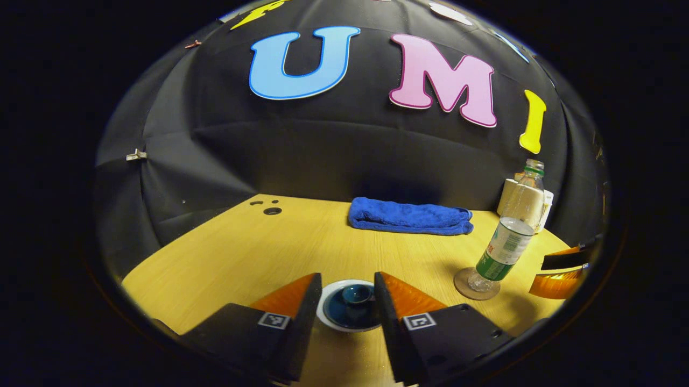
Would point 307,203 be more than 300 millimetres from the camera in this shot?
yes
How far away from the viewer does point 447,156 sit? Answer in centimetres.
45.1 centimetres from the camera.
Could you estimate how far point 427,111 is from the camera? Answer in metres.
0.387 metres from the camera.
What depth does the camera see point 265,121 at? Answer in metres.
Roughly 0.428 metres from the viewpoint.
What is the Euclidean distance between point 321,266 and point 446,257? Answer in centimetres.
I get 24.6 centimetres.
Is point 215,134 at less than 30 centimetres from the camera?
no
